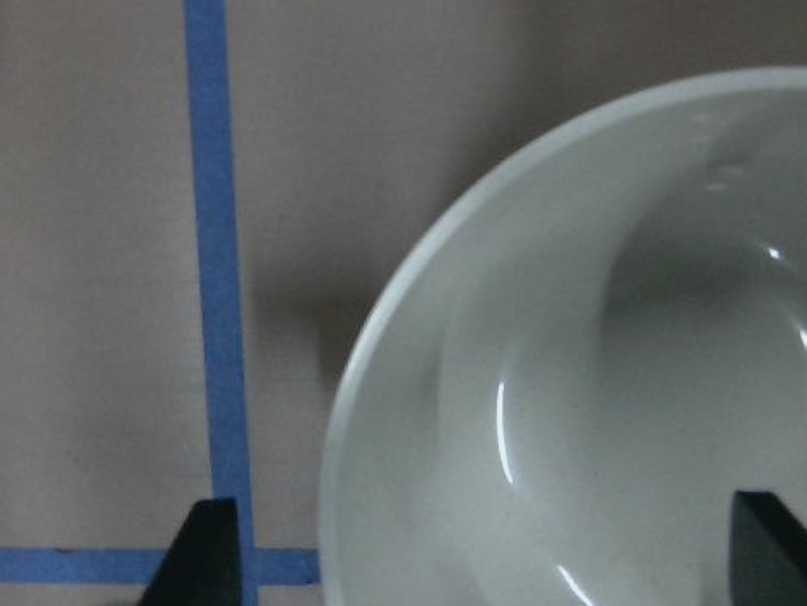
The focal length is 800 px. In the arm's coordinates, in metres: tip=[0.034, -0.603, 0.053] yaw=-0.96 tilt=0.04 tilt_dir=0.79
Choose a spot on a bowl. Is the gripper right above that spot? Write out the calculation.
Bowl: pixel (695, 300)
Where the gripper would land: (469, 445)
Offset right in the picture: about 0.055 m
Offset up in the picture: about 0.036 m
Picture right, in the arm's axes = (cos(yaw), sin(yaw)) = (cos(-0.96), sin(-0.96)) = (0.574, -0.819)
Picture up, in the arm's axes = (-sin(yaw), cos(yaw)) = (0.819, 0.574)
Move = offset right * picture right + offset up * picture up = 0.055 * (0.574, -0.819) + 0.036 * (0.819, 0.574) = (0.061, -0.024) m
Goal = tip + move = (0.034, -0.603) + (0.061, -0.024) = (0.095, -0.627) m
Distance to move = sqrt(0.061^2 + (-0.024)^2) = 0.066 m
Lined up (within 0.02 m)? 0.066 >= 0.02, so no
